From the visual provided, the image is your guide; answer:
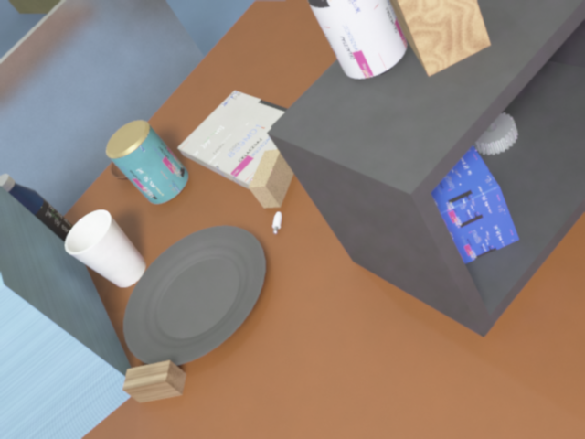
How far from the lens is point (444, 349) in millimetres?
627

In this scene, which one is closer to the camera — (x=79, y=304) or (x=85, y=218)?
(x=79, y=304)

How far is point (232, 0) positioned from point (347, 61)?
2.441m

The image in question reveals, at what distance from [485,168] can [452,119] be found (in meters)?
0.121

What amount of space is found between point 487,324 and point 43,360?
451mm

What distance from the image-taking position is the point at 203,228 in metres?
0.913

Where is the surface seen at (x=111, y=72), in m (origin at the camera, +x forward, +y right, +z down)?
(1.459, -0.399, -0.322)

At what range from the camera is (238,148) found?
3.164 ft

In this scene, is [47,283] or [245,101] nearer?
[47,283]

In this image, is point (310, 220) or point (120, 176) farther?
point (120, 176)

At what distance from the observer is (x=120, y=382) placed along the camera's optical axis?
0.758 meters

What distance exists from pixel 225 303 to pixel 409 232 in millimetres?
320

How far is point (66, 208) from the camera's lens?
4.767ft

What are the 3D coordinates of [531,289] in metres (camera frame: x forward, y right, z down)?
(0.626, 0.225, 0.066)

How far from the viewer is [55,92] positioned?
1.380 metres

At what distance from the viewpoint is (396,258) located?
2.046 feet

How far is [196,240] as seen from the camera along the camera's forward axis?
88.0 cm
